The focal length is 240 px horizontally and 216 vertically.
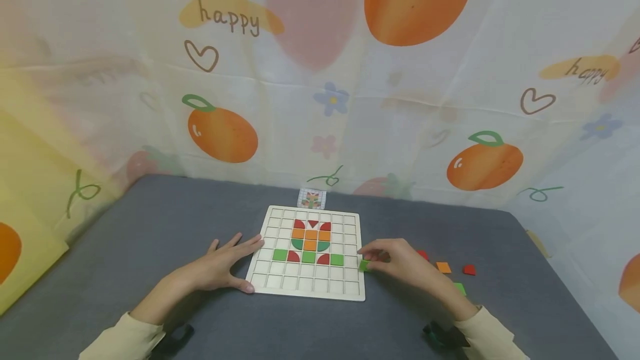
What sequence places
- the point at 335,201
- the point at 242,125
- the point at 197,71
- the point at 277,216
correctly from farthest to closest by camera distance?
the point at 335,201, the point at 277,216, the point at 242,125, the point at 197,71

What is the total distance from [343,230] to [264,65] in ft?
1.336

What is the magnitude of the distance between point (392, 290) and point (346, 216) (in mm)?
207

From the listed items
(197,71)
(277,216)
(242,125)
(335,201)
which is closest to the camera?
(197,71)

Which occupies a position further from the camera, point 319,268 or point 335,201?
point 335,201

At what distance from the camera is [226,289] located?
42.6cm

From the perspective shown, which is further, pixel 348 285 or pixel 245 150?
pixel 245 150

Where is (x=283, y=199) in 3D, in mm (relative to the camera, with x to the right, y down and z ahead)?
(-109, 56, 619)

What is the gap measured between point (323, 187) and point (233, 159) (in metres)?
0.239

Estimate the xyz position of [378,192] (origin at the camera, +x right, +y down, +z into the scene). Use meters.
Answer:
(0.143, 0.037, 0.658)

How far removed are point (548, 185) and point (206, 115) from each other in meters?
0.901

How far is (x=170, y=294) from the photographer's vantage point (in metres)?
0.337

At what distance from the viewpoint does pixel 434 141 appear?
1.768 ft

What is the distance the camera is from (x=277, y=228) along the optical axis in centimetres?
54.4

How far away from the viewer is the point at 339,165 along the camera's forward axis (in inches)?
23.07

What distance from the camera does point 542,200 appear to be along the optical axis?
68.0 cm

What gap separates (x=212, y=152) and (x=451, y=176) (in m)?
0.595

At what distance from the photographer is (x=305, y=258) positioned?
19.33 inches

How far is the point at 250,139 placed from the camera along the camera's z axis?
544 mm

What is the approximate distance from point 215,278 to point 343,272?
9.13 inches

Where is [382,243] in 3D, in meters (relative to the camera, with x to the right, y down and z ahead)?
(0.101, 0.127, 0.435)

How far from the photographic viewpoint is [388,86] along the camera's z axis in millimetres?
448

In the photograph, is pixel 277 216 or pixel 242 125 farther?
pixel 277 216
